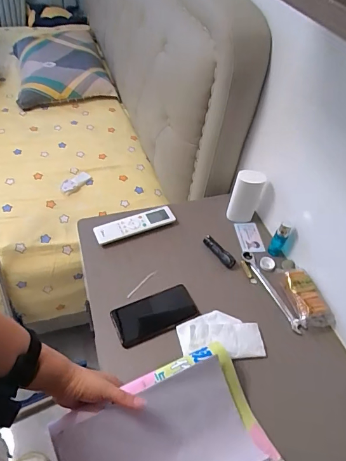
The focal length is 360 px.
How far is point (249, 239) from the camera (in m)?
0.88
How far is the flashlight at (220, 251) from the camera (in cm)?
82.0
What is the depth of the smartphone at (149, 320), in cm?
71.6
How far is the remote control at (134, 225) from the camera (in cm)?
87.7
